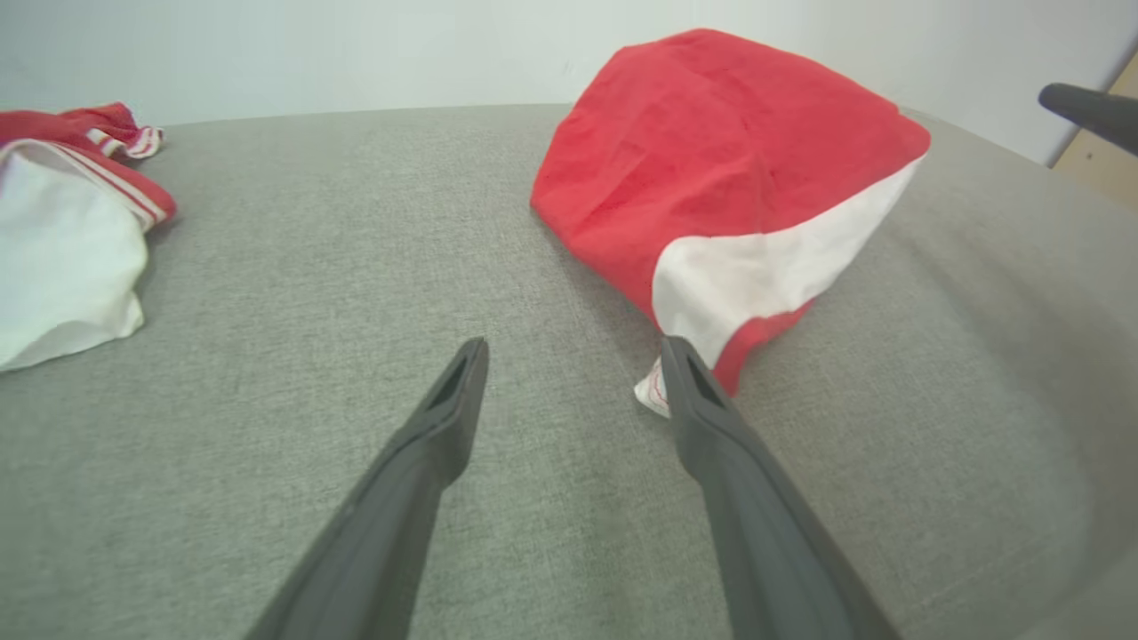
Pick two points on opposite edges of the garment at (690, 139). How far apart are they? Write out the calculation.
Actual size ~ 16.7 cm
Endpoints: (605, 64), (840, 273)
Size in the image = sqrt((840 - 605)**2 + (273 - 64)**2) = 314 px
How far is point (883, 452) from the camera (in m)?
0.16
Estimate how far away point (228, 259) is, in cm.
20.2
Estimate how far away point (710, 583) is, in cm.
13.0
